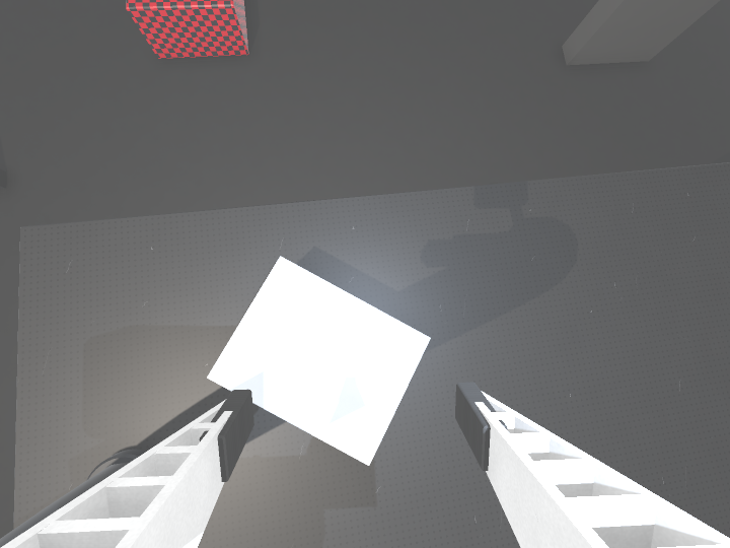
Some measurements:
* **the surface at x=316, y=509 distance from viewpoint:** 45.0 centimetres.
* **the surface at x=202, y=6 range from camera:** 120.8 centimetres.
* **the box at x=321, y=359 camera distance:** 39.1 centimetres.
